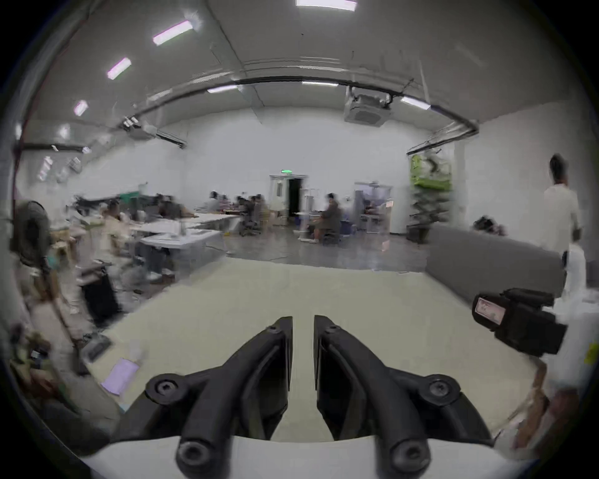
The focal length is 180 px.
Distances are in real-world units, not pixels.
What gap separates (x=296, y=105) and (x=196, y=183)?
5.754 meters

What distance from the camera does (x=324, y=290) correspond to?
1.112m

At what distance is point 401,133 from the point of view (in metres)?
6.212

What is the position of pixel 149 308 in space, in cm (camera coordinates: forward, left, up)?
(68.5, 80.5, -36.7)

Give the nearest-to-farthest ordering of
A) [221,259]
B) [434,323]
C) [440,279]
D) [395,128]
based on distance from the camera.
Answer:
[434,323] < [440,279] < [221,259] < [395,128]

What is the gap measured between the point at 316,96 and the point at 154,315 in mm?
7723

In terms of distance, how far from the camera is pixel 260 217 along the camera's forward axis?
515.4cm

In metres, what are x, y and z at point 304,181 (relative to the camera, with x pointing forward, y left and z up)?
(7.008, -0.210, 2.416)

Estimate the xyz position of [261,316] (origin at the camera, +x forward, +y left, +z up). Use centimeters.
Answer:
(80.3, 18.8, -37.2)

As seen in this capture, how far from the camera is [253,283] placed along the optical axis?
1.131 meters

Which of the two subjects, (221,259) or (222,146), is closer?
(221,259)

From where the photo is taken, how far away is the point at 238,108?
6375 mm

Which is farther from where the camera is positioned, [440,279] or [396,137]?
[396,137]

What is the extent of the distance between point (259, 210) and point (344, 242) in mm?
2642

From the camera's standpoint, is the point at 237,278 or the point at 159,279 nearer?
the point at 237,278

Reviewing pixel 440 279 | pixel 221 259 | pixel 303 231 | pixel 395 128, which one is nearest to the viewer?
pixel 440 279

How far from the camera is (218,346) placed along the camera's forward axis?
57.0 cm

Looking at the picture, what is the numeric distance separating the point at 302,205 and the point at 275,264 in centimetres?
594.3

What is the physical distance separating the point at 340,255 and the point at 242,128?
693.5 centimetres

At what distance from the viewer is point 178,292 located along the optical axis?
0.902 metres

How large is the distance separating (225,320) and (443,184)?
25.663ft

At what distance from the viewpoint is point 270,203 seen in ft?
23.884

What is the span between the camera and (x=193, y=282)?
105.0 centimetres
